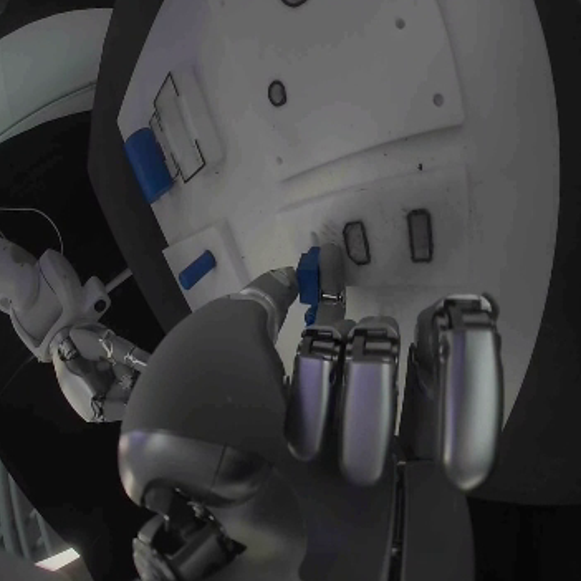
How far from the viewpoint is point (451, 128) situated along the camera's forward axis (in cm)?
8.1

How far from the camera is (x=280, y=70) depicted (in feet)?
0.341

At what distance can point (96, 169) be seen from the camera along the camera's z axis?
0.385 meters

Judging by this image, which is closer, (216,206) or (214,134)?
(214,134)

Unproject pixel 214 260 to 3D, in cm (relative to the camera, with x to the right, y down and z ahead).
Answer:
(-7.6, -2.4, 21.7)

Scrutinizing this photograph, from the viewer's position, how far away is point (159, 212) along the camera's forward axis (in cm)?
27.2

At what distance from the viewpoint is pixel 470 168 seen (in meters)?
0.083

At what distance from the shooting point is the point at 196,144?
0.487ft

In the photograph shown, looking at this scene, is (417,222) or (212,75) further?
(212,75)

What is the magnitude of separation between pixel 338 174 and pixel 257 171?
0.207 ft

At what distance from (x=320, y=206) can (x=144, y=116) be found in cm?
22.4

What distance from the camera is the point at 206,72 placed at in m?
0.135

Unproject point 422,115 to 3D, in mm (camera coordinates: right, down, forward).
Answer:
(60, -63, 80)

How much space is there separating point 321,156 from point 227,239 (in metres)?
0.117

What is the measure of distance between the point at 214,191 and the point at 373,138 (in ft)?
0.478

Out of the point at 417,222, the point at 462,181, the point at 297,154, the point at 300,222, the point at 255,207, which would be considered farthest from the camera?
the point at 255,207

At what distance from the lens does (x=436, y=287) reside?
0.382ft

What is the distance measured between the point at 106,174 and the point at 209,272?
0.371 m

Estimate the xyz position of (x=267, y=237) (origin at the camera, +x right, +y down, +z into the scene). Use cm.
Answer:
(-1.9, -3.5, 18.3)

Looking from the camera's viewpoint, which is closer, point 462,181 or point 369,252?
point 462,181

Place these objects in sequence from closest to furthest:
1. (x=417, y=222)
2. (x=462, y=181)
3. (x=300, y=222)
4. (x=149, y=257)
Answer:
(x=462, y=181)
(x=417, y=222)
(x=300, y=222)
(x=149, y=257)

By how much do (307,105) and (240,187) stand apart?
84 mm

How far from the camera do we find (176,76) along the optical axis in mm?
129
